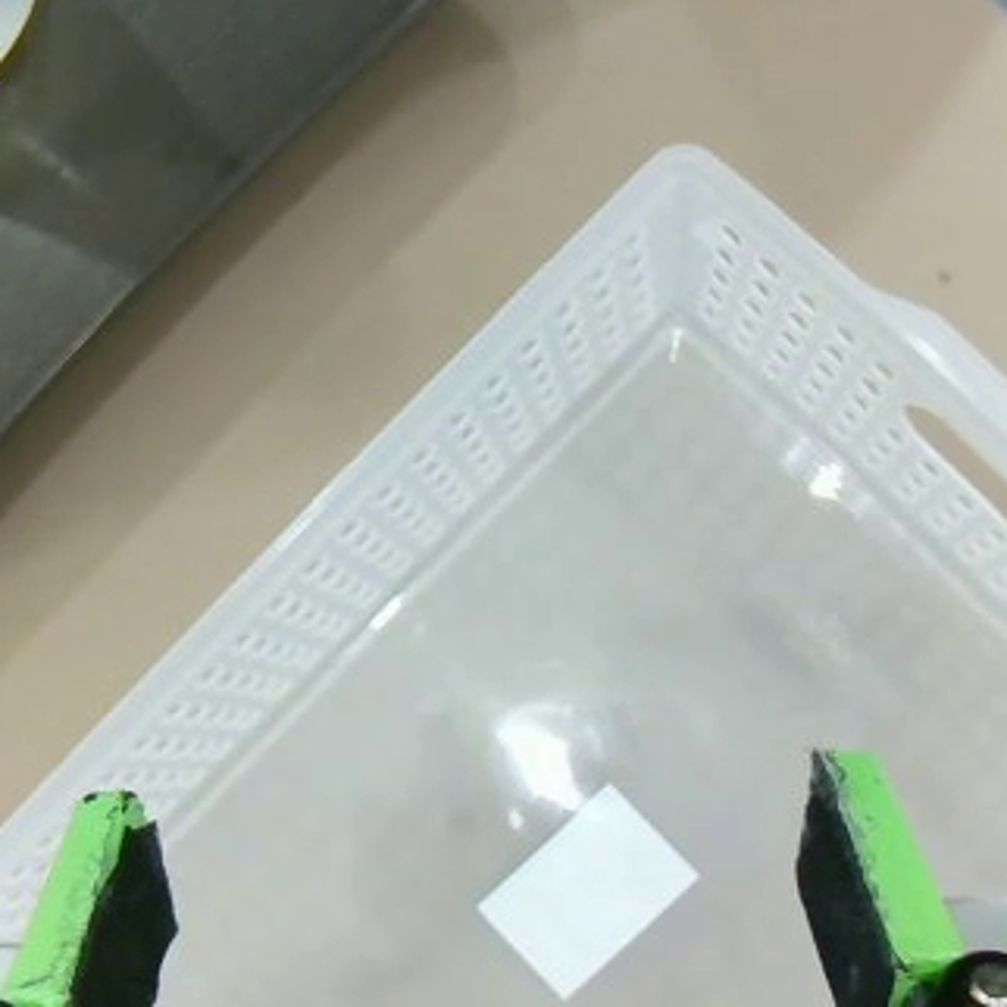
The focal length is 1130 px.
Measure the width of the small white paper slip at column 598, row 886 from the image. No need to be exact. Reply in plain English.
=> Probably around 0.05 m.
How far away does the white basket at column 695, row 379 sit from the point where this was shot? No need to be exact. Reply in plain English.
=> About 0.31 m.
